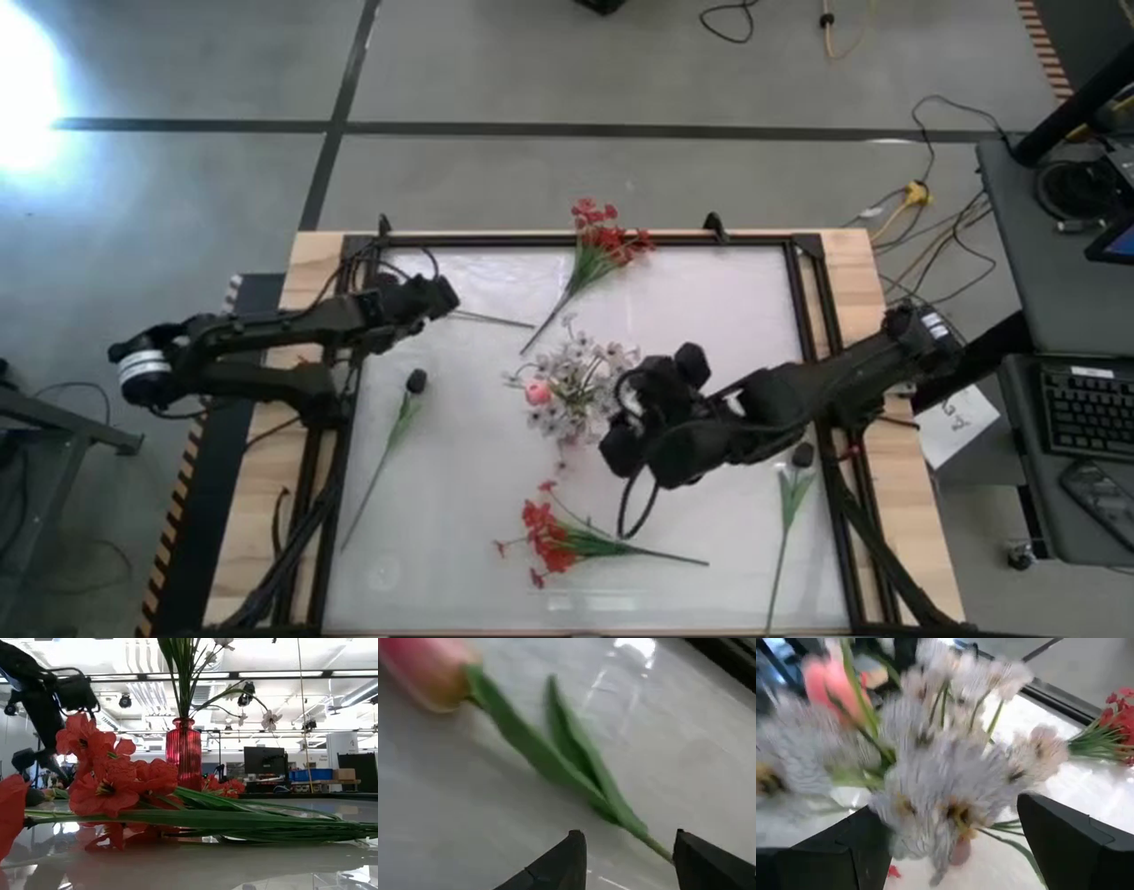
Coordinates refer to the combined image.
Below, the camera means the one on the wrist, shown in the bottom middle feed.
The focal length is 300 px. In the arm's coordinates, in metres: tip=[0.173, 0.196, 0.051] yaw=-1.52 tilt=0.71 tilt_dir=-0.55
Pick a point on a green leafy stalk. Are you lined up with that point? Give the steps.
Green leafy stalk: at (504, 722)
Going straight down, the gripper lands at: (577, 849)
Gap right in the image ≈ -0.043 m
Gap up in the image ≈ 0.054 m
Image right, in the arm's axes = (cos(yaw), sin(yaw)) = (cos(-1.52), sin(-1.52)) = (0.051, -0.999)
Image up, in the arm's axes = (-sin(yaw), cos(yaw)) = (0.999, 0.051)
Move = gap right · image right + gap up · image up = -0.043 · (0.051, -0.999) + 0.054 · (0.999, 0.051) = (0.052, 0.046) m
Target = tip + move = (0.173, 0.196) + (0.052, 0.046) = (0.225, 0.242) m
Distance to move = √(0.052² + 0.046²) = 0.069 m
Lined up (within 0.02 m)? 0.069 ≥ 0.02, so no
